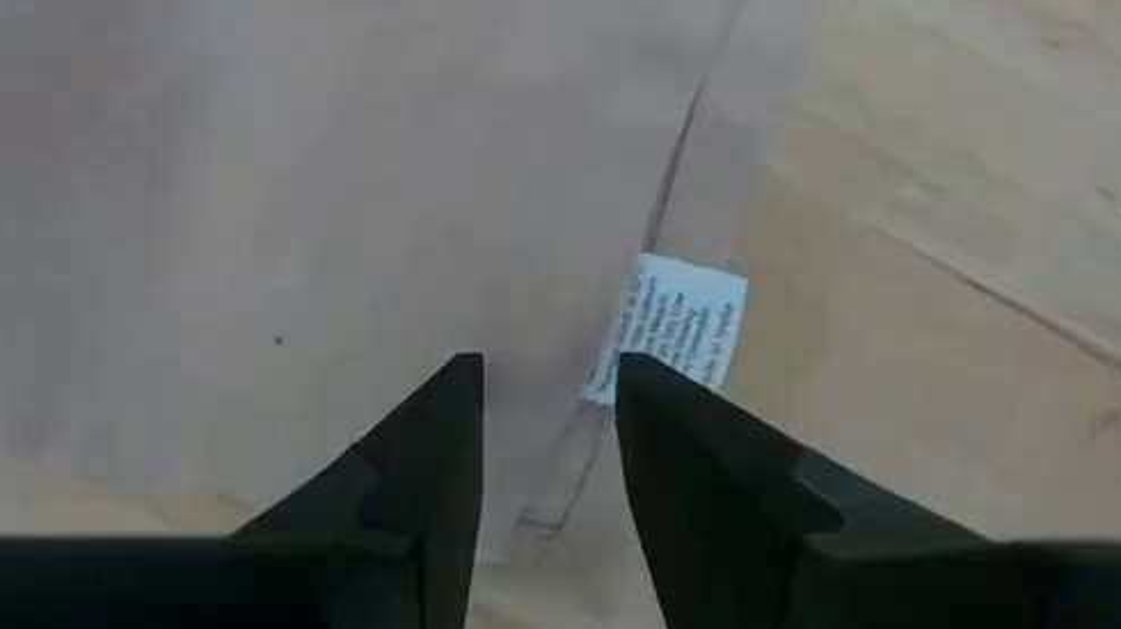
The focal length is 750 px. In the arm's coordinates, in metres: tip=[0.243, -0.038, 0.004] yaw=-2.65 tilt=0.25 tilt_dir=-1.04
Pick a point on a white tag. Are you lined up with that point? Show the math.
White tag: at (669, 328)
Spot straight below the gripper: (539, 353)
Gap right in the picture ≈ 0.022 m
Gap up in the picture ≈ 0.004 m
Picture right, in the arm's axes = (cos(yaw), sin(yaw)) = (cos(-2.65), sin(-2.65)) = (-0.882, -0.472)
Picture up, in the arm's axes = (-sin(yaw), cos(yaw)) = (0.472, -0.882)
Move = gap right · picture right + gap up · picture up = 0.022 · (-0.882, -0.472) + 0.004 · (0.472, -0.882) = (-0.018, -0.014) m
Target = tip + move = (0.243, -0.038) + (-0.018, -0.014) = (0.225, -0.052) m
Distance to move = √((-0.018)² + (-0.014)²) = 0.023 m
Lined up (within 0.02 m)? 0.023 ≥ 0.02, so no
